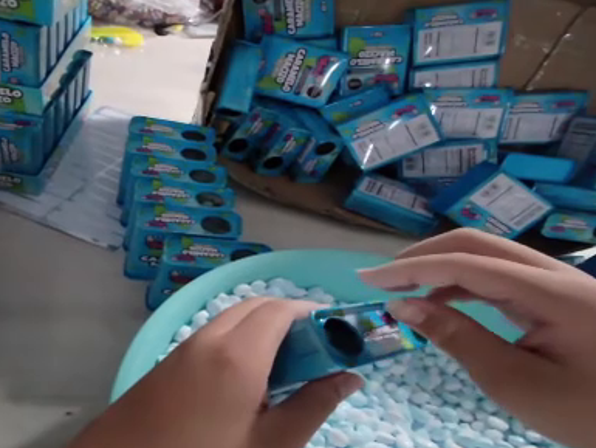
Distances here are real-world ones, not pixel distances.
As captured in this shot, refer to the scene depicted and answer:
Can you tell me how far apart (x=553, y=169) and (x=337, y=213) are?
0.836 feet

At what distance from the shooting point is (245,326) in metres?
0.214

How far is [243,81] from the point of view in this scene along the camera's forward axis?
1.544ft

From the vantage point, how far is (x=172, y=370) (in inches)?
7.87

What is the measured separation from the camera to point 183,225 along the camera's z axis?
1.184ft

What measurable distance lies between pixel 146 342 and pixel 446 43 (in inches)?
20.85

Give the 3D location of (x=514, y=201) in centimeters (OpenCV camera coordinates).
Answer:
(21.3, -3.0, 54.9)

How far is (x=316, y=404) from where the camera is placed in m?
0.221

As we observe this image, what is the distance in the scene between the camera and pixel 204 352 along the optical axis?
0.656 ft

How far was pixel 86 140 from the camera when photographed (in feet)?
1.862

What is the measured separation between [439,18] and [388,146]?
0.622 ft

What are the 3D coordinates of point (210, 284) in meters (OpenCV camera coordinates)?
(-0.058, 0.051, 0.310)

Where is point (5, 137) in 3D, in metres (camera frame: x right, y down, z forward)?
(-0.248, -0.097, 0.379)

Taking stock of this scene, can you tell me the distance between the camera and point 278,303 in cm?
23.5

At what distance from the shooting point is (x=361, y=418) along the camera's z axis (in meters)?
0.317
